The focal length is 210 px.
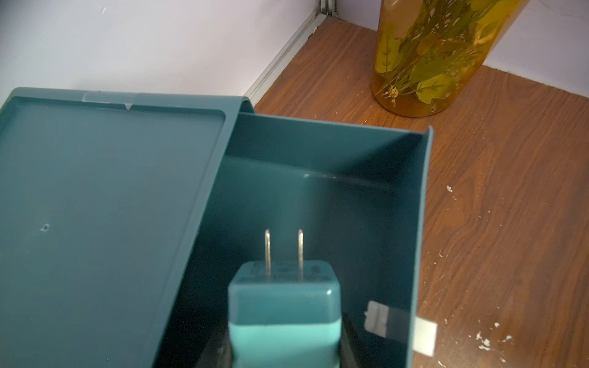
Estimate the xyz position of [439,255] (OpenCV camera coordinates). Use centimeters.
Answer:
(19.2, 7.7, 27.1)

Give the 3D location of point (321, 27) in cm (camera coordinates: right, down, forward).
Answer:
(6.0, -32.9, 43.8)

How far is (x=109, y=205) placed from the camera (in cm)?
11.4

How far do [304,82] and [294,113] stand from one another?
0.070 meters

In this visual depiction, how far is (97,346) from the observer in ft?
0.298

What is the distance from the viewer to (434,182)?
30.3 centimetres

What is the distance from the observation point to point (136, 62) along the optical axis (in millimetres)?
256

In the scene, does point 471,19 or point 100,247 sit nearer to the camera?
point 100,247

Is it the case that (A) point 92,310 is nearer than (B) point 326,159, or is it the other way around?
(A) point 92,310

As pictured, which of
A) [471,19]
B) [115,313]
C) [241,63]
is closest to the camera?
[115,313]

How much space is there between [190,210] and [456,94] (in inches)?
15.01

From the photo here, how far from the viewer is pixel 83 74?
0.224m

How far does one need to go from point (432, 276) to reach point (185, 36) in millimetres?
445

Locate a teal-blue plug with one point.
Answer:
(284,306)

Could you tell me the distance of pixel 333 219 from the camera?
0.504 ft

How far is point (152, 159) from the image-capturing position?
0.389ft

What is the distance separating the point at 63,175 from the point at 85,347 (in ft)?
0.319

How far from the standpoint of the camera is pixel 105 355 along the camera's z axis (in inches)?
3.49
